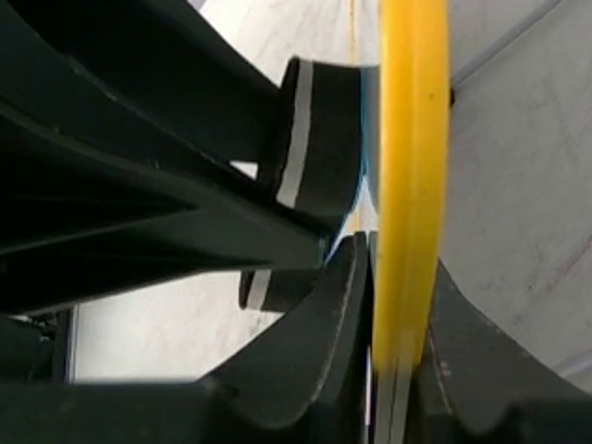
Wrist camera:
How far does pixel (213, 204) lie from the point of view of this shot?
[A] 11 centimeters
[B] 16 centimeters
[C] 24 centimeters
B
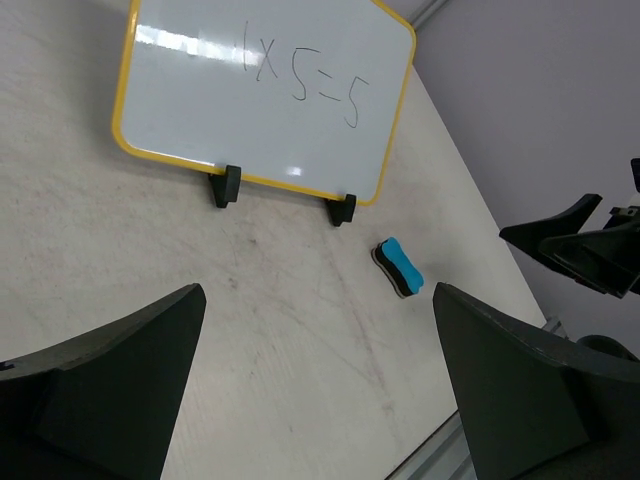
How far does pixel (584, 249) lie from the point of view of this shot?
[A] 77 centimeters
[B] 36 centimeters
B
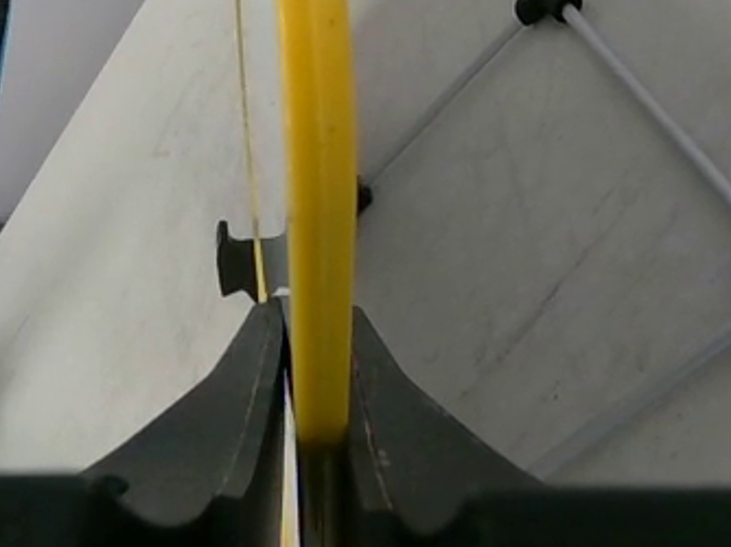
How far does pixel (386, 333) lie from the point of view of this shot?
[A] 11 centimeters
[B] 18 centimeters
[C] 29 centimeters
[D] 48 centimeters
C
